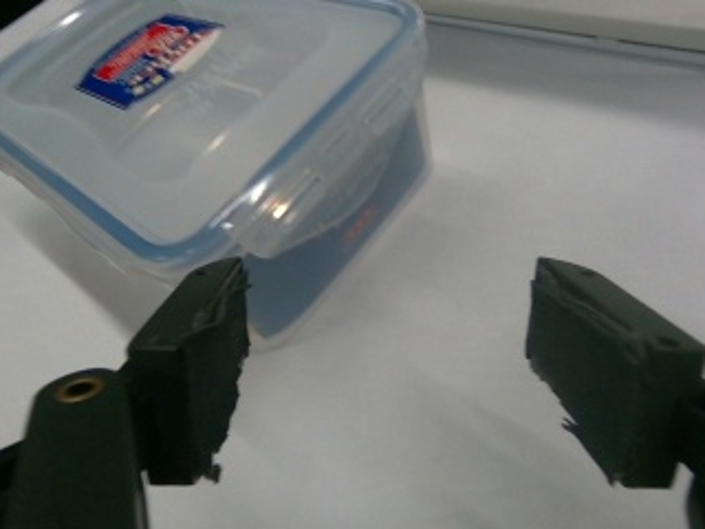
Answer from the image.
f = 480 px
Q: Is the spot at pixel 393,481 less than 0.2 m from the camera? Answer yes or no.
A: Yes
Q: Is the spot at pixel 479,135 less than 0.4 m from the camera? Answer yes or no.
A: Yes
Q: Is the spot at pixel 468,206 less than 0.1 m from the camera? Answer yes or no.
A: No
Q: Is the spot at pixel 465,342 less than 0.08 m from the camera? Answer yes or no.
A: No
Q: Is the spot at pixel 452,342 less than 0.09 m from the camera? Answer yes or no.
A: No
